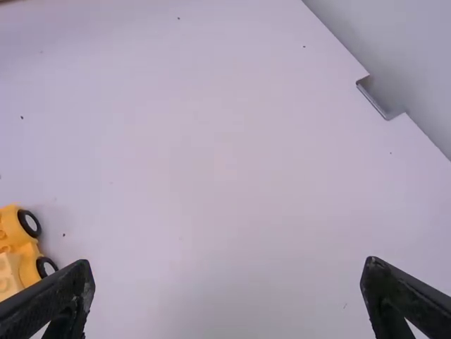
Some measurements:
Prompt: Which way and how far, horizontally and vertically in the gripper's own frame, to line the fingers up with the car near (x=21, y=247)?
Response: 17.3 cm to the left / 8.3 cm down

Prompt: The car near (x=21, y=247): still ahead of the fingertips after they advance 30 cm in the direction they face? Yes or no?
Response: no

